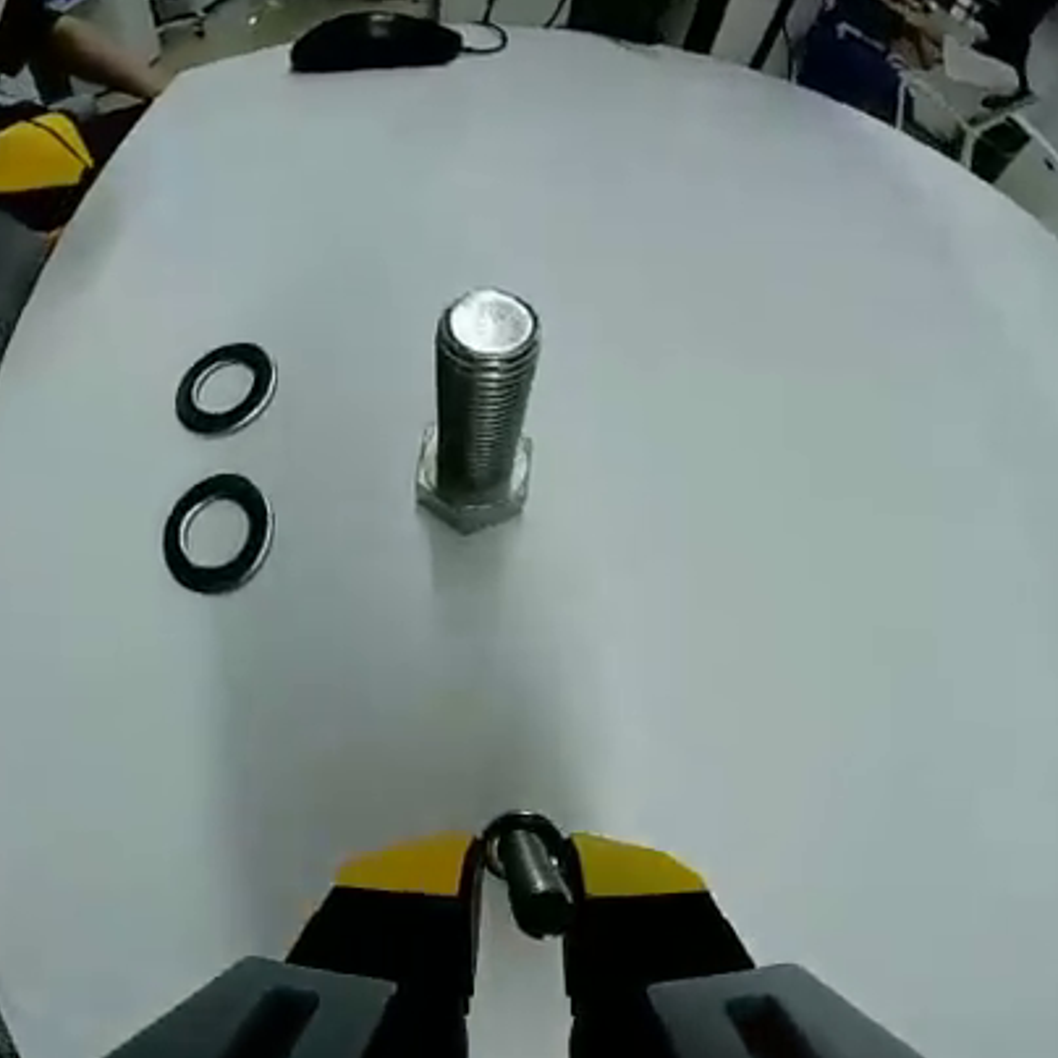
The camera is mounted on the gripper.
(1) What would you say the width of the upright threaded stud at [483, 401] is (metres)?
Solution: 0.018 metres.
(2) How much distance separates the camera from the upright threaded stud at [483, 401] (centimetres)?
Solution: 10.2 centimetres.
